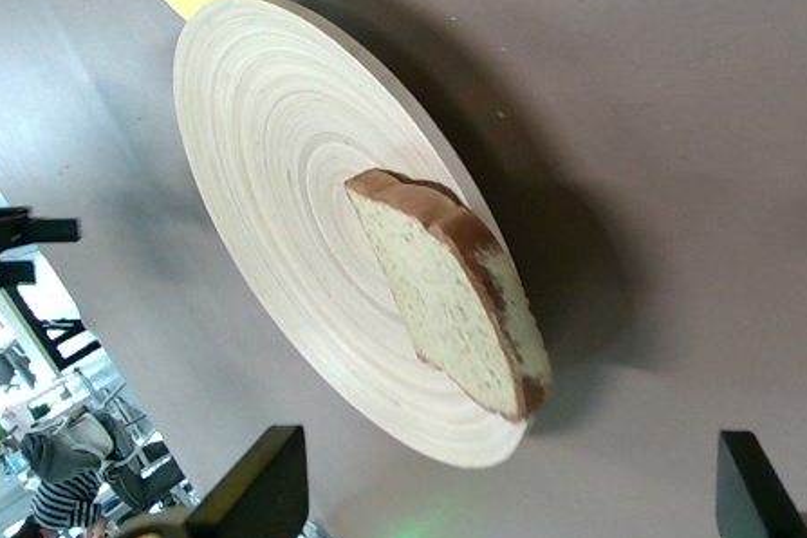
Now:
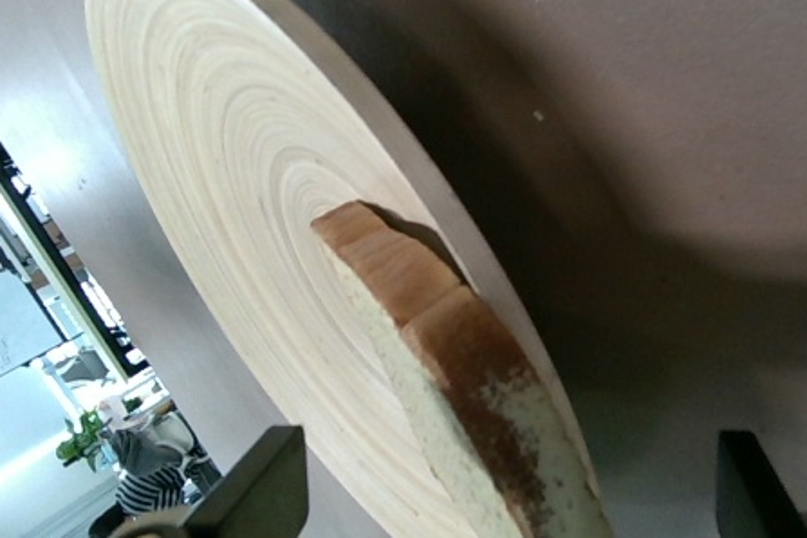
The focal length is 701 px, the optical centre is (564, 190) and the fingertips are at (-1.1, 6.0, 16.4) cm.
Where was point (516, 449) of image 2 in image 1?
[492, 284]
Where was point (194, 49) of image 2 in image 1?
[260, 65]
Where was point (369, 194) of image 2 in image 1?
[384, 163]
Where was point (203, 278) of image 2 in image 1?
[229, 234]
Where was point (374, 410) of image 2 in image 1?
[367, 329]
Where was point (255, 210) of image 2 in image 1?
[282, 180]
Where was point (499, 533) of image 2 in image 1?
[476, 350]
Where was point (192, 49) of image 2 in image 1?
[258, 65]
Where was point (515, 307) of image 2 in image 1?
[489, 216]
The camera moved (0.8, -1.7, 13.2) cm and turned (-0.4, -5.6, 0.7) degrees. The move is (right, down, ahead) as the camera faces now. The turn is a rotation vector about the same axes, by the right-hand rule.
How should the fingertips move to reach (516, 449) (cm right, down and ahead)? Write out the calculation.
In image 1: (492, 284)
Lens distortion: small
Corrected for the turn = (492, 284) rotated by (0.4, 5.6, -0.7) degrees = (562, 279)
Parallax in y = 279 − 449 = -170 px
Pixels from centre = 279 − 190 = 89 px
Depth = (focal length × move down − pixels from centre × move ahead) ÷ parallax = (701 × (-1.7) − 89 × 13.2) ÷ (-170) = (-1191.7 − 1174.8) ÷ (-170) = -2366.5 ÷ (-170) = 13.9 cm
Right of the camera = (x − centre x) × depth ÷ focal length = (516 − 564) × 13.9 ÷ 701 = -1.0 cm
Down from the camera = (y − centre y) × depth ÷ focal length = (449 − 190) × 13.9 ÷ 701 = 5.1 cm
Offset = (right, down, depth) − fingertips = (-1.0, 5.1, 13.9) − (-1.1, 6.0, 16.4) = (0.1, -0.9, -2.5) cm
Between the fingers? maybe
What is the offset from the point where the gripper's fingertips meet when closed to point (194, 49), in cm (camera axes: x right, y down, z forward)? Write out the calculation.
In image 1: (260, 65)
Lens distortion: small
Corrected for the turn = (260, 65) rotated by (0.4, 5.6, -0.7) degrees = (337, 68)
Parallax in x = 337 − 194 = 143 px
Pixels from centre = 337 − 564 = -227 px
Depth = (focal length × move right − pixels from centre × move ahead) ÷ parallax = (701 × 0.8 − (-227) × 13.2) ÷ 143 = (560.8 − (-2996.4)) ÷ 143 = 3557.2 ÷ 143 = 24.9 cm
Right of the camera ≈ -13.3 cm
Down from the camera ≈ -5.1 cm
Offset = (right, down, depth) − fingertips = (-13.3, -5.1, 24.9) − (-1.1, 6.0, 16.4) = (-12.2, -11.1, 8.5) cm
Between the fingers? no
